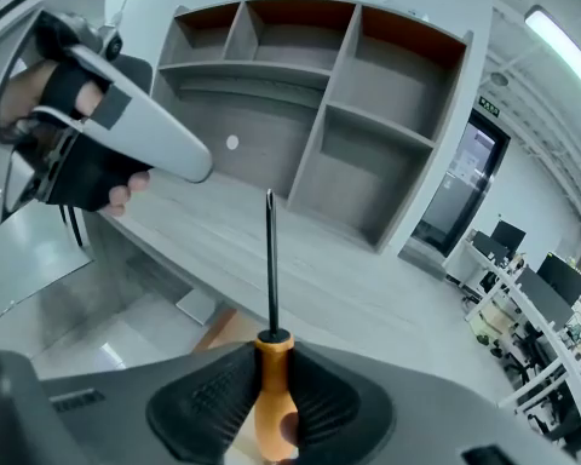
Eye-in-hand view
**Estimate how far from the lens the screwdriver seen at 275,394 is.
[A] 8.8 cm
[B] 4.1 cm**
A

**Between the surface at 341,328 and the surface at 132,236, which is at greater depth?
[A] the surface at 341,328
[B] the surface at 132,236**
B

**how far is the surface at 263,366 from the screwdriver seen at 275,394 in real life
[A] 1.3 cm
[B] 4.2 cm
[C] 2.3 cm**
C

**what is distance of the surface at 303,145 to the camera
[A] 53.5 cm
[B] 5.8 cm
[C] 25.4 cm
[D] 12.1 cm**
A

